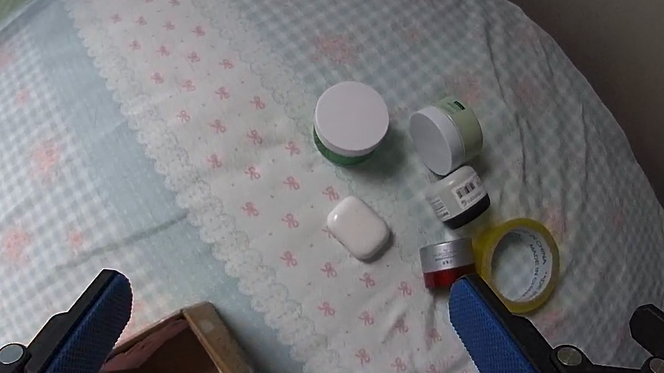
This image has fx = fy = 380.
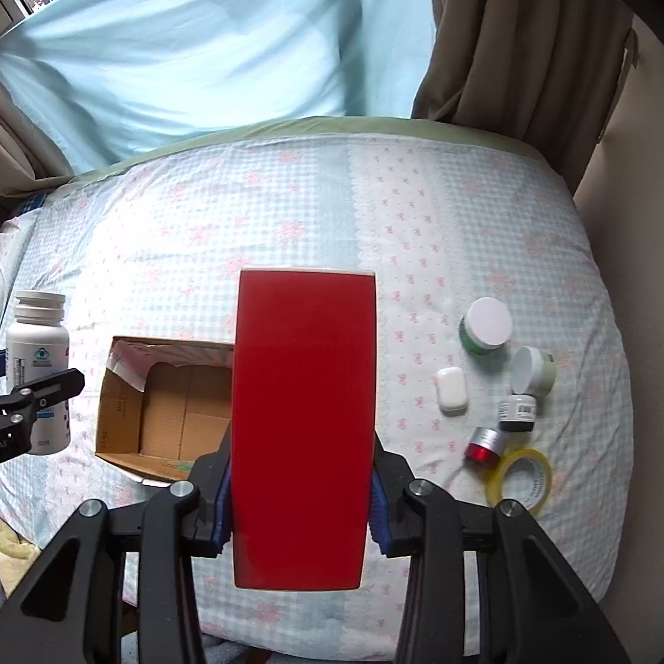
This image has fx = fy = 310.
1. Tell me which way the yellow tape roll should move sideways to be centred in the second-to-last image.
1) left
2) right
1) left
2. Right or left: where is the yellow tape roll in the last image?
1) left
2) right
2) right
